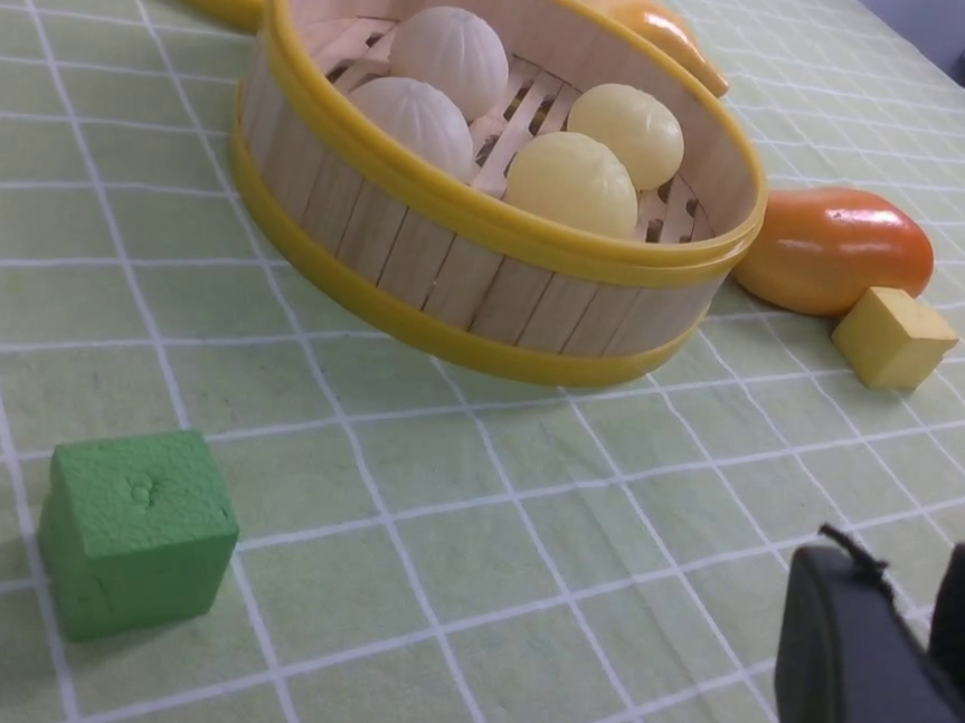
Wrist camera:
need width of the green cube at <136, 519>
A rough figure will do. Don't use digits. Two inches
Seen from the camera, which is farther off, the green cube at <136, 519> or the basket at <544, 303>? The basket
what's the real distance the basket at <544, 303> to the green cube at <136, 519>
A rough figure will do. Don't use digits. Six inches
